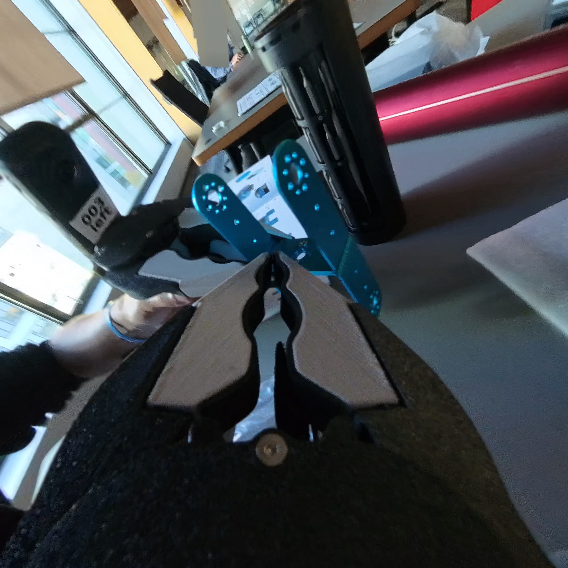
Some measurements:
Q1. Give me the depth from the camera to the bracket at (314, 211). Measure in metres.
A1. 0.121 metres

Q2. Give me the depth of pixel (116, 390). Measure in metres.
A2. 0.066 metres

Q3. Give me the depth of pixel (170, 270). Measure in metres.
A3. 0.177 metres

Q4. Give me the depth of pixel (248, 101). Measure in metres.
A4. 0.936 metres

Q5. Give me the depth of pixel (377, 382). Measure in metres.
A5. 0.070 metres

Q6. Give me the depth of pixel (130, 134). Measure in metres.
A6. 3.484 metres

